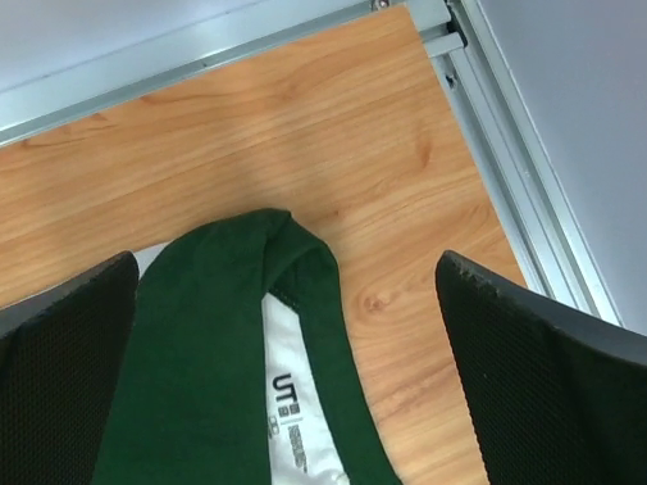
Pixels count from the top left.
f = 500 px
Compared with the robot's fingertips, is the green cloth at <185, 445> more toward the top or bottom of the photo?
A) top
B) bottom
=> B
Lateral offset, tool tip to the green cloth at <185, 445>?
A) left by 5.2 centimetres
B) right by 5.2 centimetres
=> A
